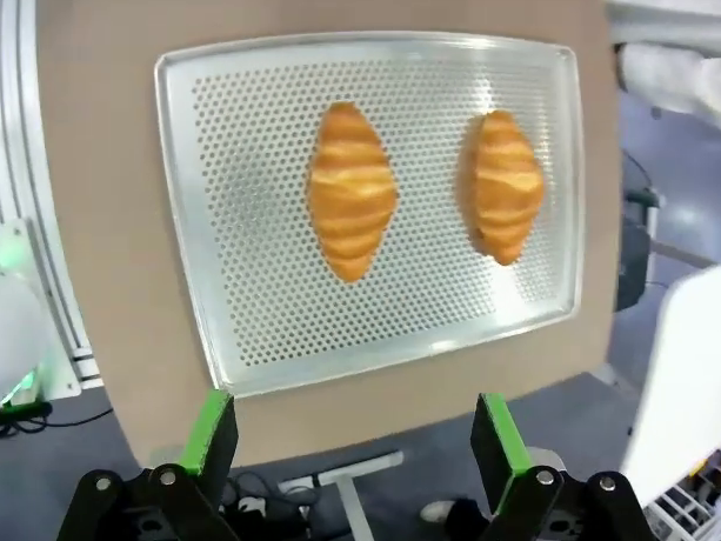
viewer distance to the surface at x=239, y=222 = 346 mm.
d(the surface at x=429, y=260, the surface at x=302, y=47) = 224 mm.
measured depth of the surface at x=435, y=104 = 363 mm.
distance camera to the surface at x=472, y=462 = 1731 mm.
